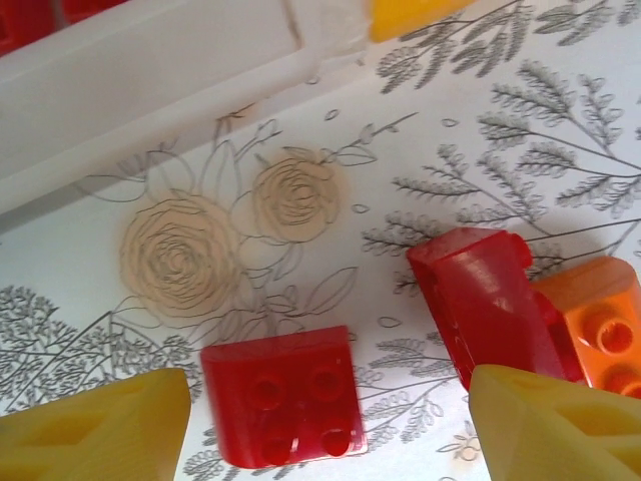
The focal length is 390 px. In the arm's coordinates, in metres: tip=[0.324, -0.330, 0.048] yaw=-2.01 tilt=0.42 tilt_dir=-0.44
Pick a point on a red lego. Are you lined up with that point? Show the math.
Red lego: at (283, 396)
Where the gripper would land: (331, 371)
Gap right in the image ≈ -0.013 m
Gap up in the image ≈ -0.008 m
Image right, in the arm's axes = (cos(yaw), sin(yaw)) = (cos(-2.01), sin(-2.01)) = (-0.425, -0.905)
Image up, in the arm's axes = (-sin(yaw), cos(yaw)) = (0.905, -0.425)
Move = gap right × image right + gap up × image up = -0.013 × (-0.425, -0.905) + (-0.008) × (0.905, -0.425) = (-0.002, 0.015) m
Goal = tip + move = (0.324, -0.330) + (-0.002, 0.015) = (0.322, -0.315) m
Distance to move = √((-0.002)² + 0.015²) = 0.015 m
Lined up (within 0.02 m)? 0.015 < 0.02, so yes
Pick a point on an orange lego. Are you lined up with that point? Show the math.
Orange lego: at (596, 321)
Where the gripper would land: (331, 371)
Gap right in the image ≈ 0.068 m
Gap up in the image ≈ 0.012 m
Image right, in the arm's axes = (cos(yaw), sin(yaw)) = (cos(-2.01), sin(-2.01)) = (-0.425, -0.905)
Image up, in the arm's axes = (-sin(yaw), cos(yaw)) = (0.905, -0.425)
Move = gap right × image right + gap up × image up = 0.068 × (-0.425, -0.905) + 0.012 × (0.905, -0.425) = (-0.018, -0.067) m
Goal = tip + move = (0.324, -0.330) + (-0.018, -0.067) = (0.306, -0.397) m
Distance to move = √((-0.018)² + (-0.067)²) = 0.069 m
Lined up (within 0.02 m)? 0.069 ≥ 0.02, so no
